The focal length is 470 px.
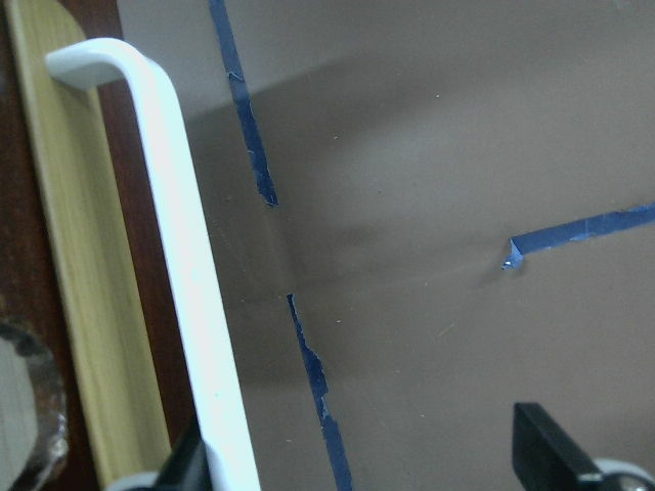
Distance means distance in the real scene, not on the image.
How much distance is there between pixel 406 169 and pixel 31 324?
0.186 metres

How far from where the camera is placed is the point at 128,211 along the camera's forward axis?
0.161 metres

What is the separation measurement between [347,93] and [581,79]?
0.389 ft

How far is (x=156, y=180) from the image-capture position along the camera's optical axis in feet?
0.438

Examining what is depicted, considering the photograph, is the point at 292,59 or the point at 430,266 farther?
the point at 292,59

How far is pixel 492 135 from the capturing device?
0.243 m

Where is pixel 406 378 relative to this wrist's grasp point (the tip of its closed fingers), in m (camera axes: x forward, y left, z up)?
(0.098, -0.029, -0.014)

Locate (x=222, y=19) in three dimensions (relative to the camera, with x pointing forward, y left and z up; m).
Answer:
(0.285, 0.067, 0.134)

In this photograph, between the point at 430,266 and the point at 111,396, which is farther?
the point at 430,266

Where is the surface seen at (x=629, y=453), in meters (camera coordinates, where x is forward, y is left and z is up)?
(0.227, -0.143, -0.102)

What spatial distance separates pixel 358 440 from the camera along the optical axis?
26.6 cm

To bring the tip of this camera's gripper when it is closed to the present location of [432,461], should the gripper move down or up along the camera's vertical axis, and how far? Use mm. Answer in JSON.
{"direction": "down", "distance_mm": 58}

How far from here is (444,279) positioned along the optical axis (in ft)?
0.823

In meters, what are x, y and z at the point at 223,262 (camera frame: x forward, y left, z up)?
(0.288, 0.067, -0.012)

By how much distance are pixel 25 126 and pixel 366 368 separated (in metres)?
0.197

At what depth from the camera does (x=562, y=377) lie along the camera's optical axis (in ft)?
0.772

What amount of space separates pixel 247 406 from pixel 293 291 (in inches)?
3.03

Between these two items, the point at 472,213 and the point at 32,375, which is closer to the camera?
the point at 32,375

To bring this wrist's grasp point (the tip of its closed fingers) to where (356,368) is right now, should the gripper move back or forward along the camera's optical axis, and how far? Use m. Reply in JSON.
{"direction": "forward", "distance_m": 0.106}

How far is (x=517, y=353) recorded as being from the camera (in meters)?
0.241

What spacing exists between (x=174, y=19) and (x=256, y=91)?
0.245 feet

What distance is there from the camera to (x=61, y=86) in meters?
0.149

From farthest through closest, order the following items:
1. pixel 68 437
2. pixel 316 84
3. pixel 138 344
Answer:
pixel 316 84 → pixel 138 344 → pixel 68 437

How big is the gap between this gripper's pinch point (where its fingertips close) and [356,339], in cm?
10.6

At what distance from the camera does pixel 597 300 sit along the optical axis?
0.230 metres

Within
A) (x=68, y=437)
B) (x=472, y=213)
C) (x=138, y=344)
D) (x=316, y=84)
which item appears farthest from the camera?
(x=316, y=84)

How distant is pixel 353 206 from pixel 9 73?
16.8cm
